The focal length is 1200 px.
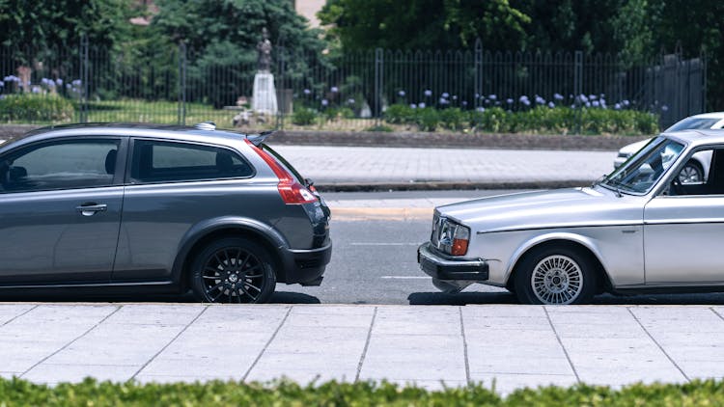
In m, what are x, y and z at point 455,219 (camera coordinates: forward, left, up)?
(9.52, -0.74, -0.13)

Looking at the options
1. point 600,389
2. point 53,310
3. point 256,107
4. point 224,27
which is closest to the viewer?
point 600,389

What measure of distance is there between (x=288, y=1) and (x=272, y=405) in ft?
172

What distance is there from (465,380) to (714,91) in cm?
4168

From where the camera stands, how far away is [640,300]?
10359mm

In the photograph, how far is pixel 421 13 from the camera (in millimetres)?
45406

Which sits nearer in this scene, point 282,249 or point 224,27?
point 282,249

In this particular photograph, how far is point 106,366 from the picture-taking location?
6.91 metres

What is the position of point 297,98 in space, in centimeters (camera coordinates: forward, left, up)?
(3519, 189, 308)

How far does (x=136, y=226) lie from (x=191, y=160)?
0.70 m

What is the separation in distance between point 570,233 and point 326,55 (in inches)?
1842

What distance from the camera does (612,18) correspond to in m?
43.4

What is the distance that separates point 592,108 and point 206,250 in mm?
25848

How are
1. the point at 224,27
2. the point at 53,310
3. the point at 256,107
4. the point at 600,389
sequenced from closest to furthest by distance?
the point at 600,389, the point at 53,310, the point at 256,107, the point at 224,27

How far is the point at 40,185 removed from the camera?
31.2 feet

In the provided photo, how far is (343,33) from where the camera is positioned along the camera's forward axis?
175 ft

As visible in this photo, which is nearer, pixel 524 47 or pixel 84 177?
pixel 84 177

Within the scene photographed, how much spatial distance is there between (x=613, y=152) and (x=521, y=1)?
12.7 meters

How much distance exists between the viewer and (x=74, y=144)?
9.62m

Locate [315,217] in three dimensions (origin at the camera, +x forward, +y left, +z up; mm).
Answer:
(9594, 375, -112)

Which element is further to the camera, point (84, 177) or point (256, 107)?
point (256, 107)

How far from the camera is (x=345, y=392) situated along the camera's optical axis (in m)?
5.29

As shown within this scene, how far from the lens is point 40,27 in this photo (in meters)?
48.1
